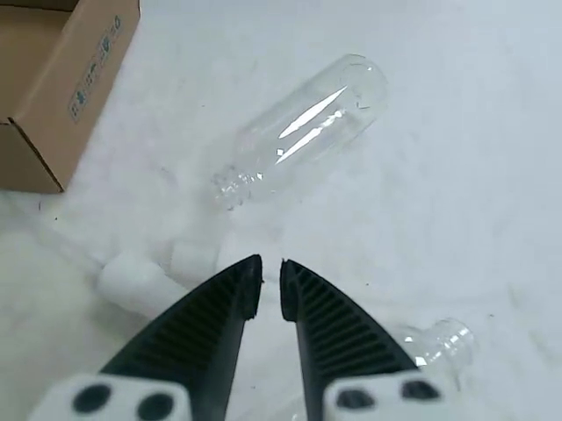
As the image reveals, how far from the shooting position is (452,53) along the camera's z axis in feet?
0.961

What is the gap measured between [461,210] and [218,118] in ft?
0.495

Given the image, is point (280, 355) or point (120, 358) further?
point (280, 355)

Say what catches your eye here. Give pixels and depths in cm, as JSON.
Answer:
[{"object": "uncapped bottle", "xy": [303, 127], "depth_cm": 24.2}]

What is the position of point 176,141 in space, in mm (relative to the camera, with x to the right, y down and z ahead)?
(-64, -40, 229)

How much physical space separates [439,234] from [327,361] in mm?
142

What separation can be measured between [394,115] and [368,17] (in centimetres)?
10.0

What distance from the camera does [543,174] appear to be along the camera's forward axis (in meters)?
0.242

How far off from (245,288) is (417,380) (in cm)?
5.9

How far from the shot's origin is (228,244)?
20.0 centimetres

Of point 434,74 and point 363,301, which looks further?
point 434,74

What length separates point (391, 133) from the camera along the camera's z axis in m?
0.245

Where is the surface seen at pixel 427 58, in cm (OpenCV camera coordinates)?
(10.0, -11.0, 28.6)

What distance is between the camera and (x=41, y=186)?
194mm

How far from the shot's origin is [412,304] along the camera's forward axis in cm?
18.9

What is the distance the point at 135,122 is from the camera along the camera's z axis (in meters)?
0.233

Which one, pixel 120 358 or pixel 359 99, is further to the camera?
pixel 359 99

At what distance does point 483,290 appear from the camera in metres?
0.198
